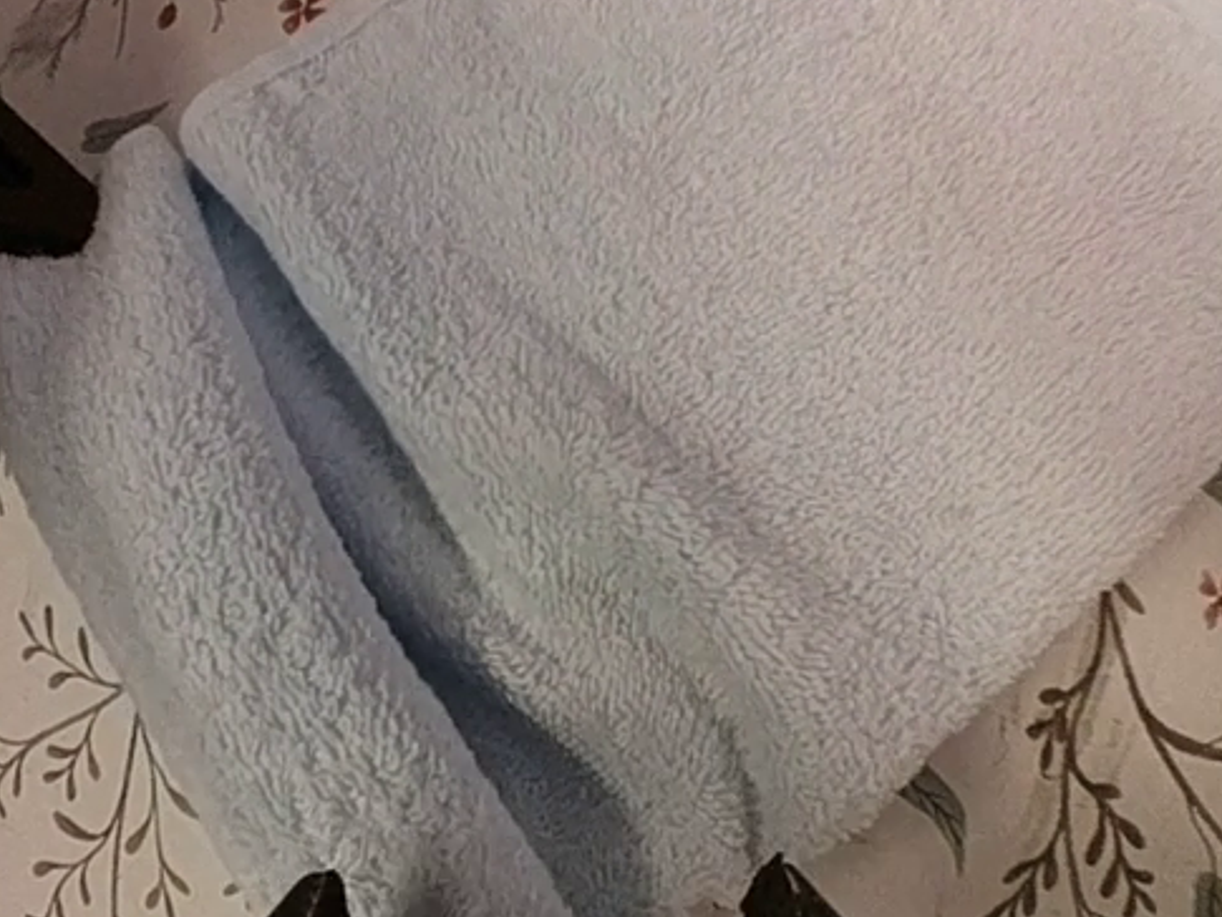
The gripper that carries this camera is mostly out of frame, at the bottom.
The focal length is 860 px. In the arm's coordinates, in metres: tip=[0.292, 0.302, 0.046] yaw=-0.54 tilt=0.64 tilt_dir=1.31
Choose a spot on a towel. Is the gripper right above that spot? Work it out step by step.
Towel: at (658, 351)
Where the gripper would land: (561, 887)
Error right in the picture ≈ 0.013 m
Error up in the picture ≈ 0.077 m
Picture right, in the arm's axes = (cos(yaw), sin(yaw)) = (cos(-0.54), sin(-0.54)) = (0.858, -0.514)
Picture up, in the arm's axes = (-sin(yaw), cos(yaw)) = (0.514, 0.858)
Move = error right × picture right + error up × picture up = 0.013 × (0.858, -0.514) + 0.077 × (0.514, 0.858) = (0.051, 0.059) m
Goal = tip + move = (0.292, 0.302) + (0.051, 0.059) = (0.343, 0.361) m
Length of the move = √(0.051² + 0.059²) = 0.078 m
Lined up (within 0.02 m)? 0.078 ≥ 0.02, so no
